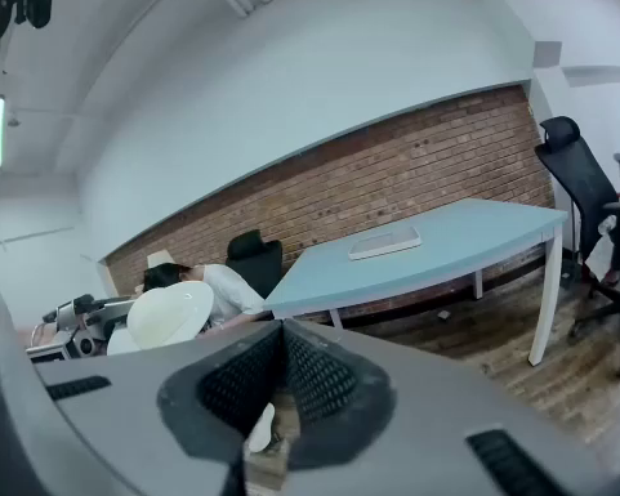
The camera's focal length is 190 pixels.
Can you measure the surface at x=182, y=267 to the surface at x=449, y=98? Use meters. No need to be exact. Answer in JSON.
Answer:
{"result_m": 1.9}
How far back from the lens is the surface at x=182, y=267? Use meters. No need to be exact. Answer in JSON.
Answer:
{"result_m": 0.8}
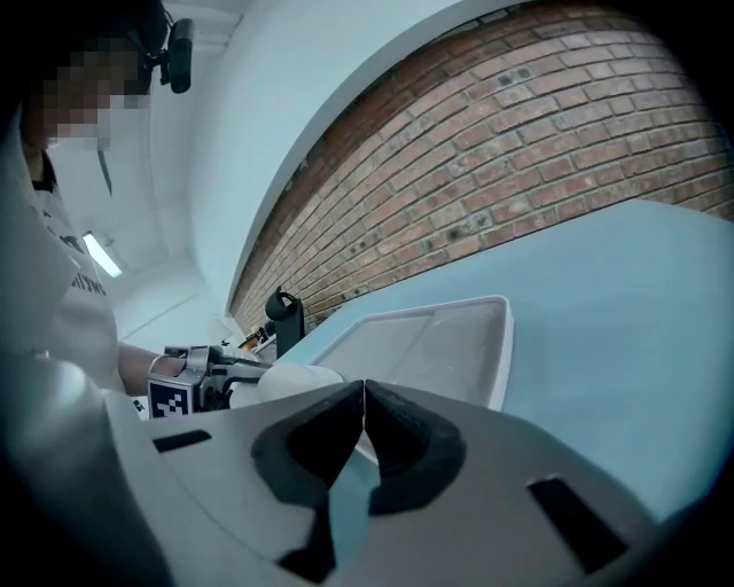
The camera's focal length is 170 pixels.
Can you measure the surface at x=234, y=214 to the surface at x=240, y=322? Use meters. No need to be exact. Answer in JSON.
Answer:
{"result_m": 2.5}
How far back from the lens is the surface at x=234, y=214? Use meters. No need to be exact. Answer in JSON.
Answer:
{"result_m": 0.9}
